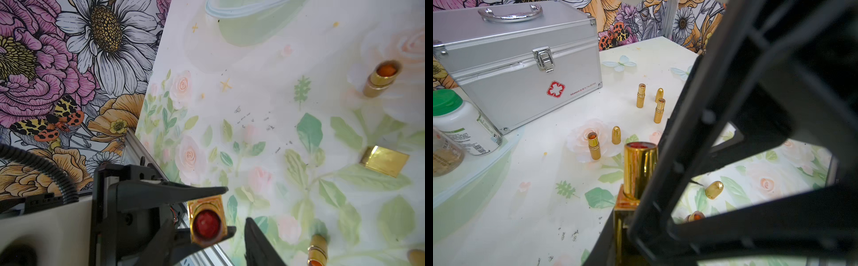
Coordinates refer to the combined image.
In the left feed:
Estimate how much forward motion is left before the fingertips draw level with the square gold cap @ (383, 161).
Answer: 0.082 m.
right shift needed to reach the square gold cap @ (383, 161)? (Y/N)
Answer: Y.
